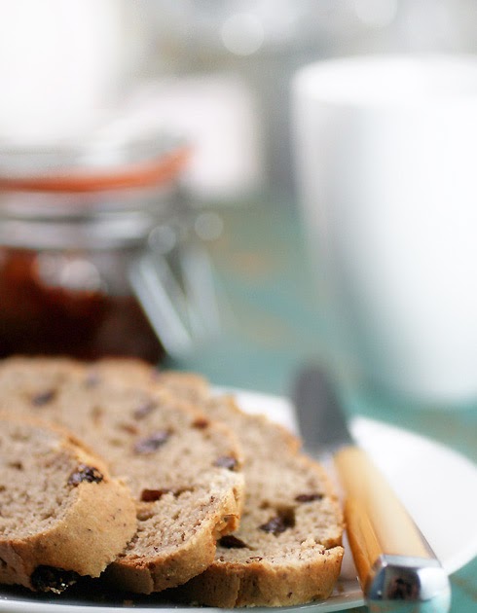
(1) What gripper opening do I need for the sliced bread loaf at pixel <271, 513> in centimeters?
Solution: 7.6 centimeters
(2) What is the depth value of the sliced bread loaf at pixel <271, 513> in centimeters?
Solution: 42.0 centimeters
(3) what is distance of the dried fruit piece at pixel <279, 522> to the camera
(in centimeters)
Solution: 41.5 centimeters
